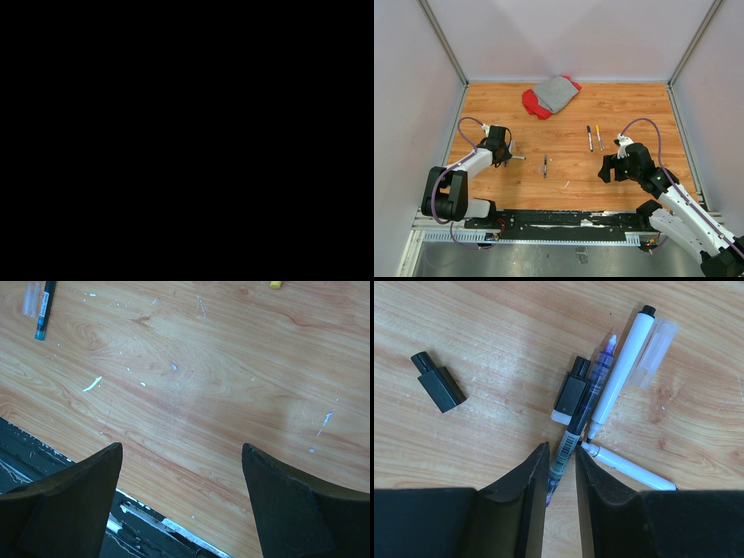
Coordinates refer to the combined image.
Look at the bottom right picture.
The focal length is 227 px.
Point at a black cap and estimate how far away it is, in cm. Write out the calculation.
Position in the image: (438, 387)
Endpoints: (418, 353), (455, 406)
Apparent size = √((455 − 418)² + (406 − 353)²) = 65 px
True size ≈ 3.3 cm
Depth = focal length × true size ÷ apparent size = 227 × 3.3 ÷ 65 = 11.5 cm
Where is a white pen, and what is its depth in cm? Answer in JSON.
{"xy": [622, 367], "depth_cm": 13.1}
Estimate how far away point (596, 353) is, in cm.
13.5
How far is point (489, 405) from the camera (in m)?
0.14
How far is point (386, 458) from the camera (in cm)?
14.5
